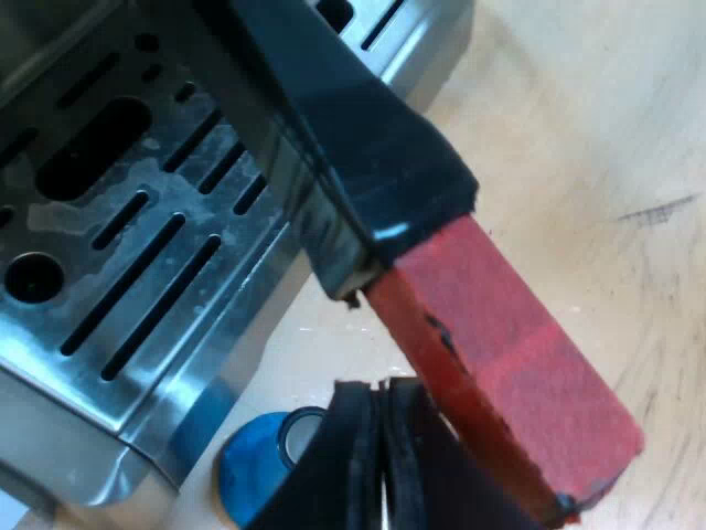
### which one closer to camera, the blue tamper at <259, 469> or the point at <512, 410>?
The point at <512, 410>

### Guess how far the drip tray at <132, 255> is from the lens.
23.9 cm

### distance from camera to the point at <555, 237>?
36.8 cm

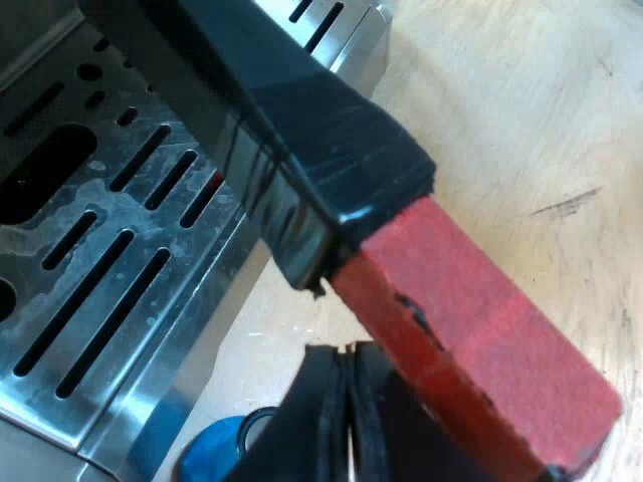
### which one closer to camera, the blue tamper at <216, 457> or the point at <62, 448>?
The point at <62, 448>

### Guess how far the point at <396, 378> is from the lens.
9.9 cm

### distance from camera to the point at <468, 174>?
38.9 cm

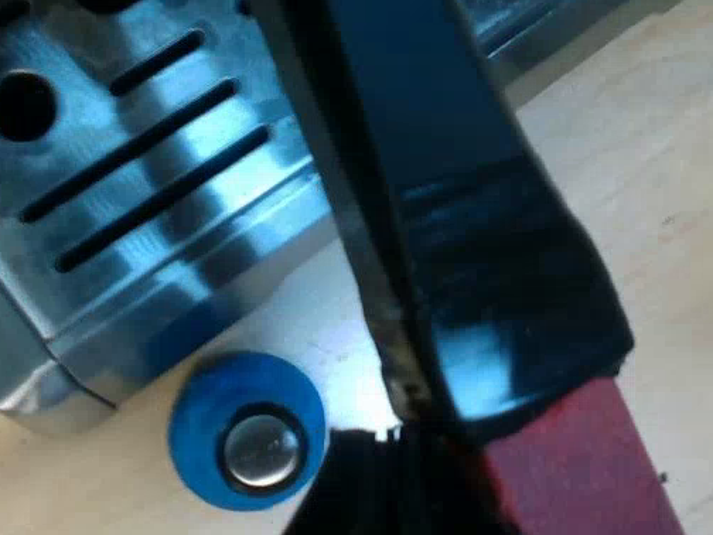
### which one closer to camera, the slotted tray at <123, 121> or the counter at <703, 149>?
The slotted tray

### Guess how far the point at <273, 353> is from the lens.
28.7 cm

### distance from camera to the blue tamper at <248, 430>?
26.2 cm

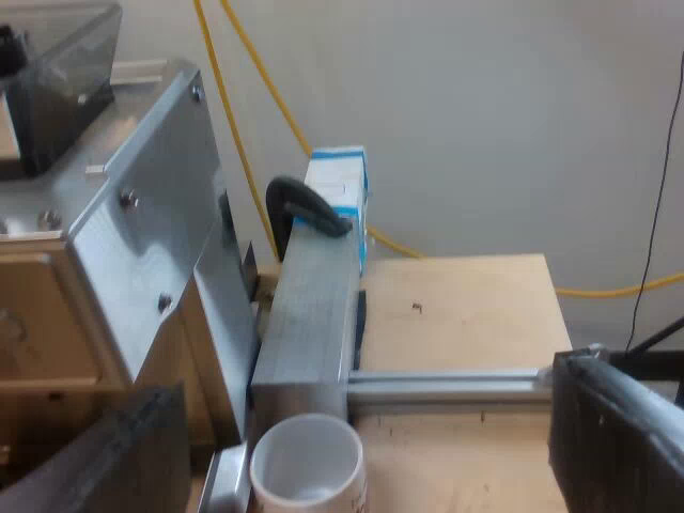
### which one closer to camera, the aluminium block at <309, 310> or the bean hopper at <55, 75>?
The bean hopper

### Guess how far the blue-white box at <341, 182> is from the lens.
84.7 cm

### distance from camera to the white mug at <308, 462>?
50.7 cm

